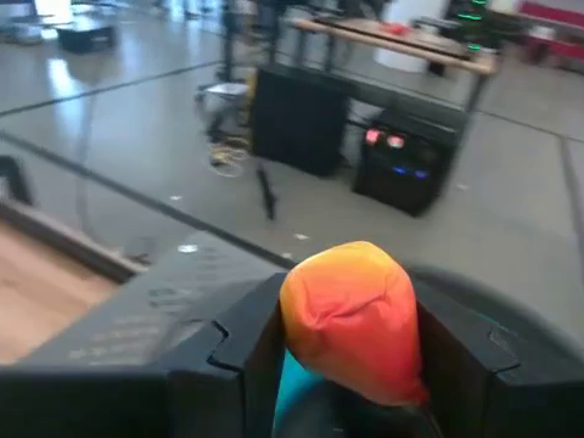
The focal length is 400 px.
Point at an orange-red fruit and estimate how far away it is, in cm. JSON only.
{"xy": [352, 318], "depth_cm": 7.8}
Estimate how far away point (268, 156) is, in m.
2.621
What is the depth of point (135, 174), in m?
2.317
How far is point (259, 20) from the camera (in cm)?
301.4
